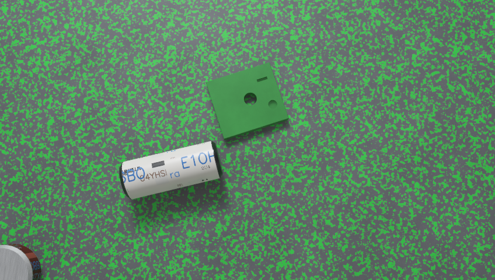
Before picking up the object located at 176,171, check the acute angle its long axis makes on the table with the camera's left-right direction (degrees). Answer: Around 14°.
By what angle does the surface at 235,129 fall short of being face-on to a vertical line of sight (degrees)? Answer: Around 0°.
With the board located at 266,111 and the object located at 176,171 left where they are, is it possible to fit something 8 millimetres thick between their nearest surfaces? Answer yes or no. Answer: Yes.
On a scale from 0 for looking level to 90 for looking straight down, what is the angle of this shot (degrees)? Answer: Around 81°.
